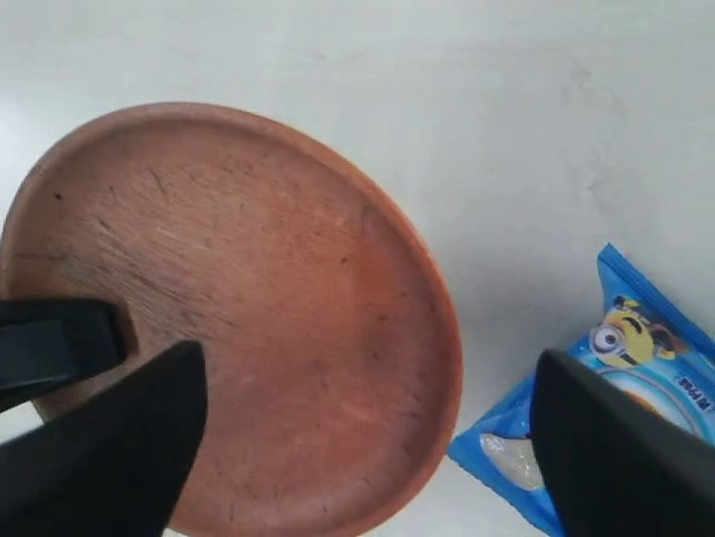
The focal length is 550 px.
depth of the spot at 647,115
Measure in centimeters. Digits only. 26.6
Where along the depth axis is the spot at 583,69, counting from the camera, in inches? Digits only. 11.2
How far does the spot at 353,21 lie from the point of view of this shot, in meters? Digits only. 0.365
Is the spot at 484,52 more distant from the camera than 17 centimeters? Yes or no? Yes
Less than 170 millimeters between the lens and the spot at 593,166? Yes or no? No
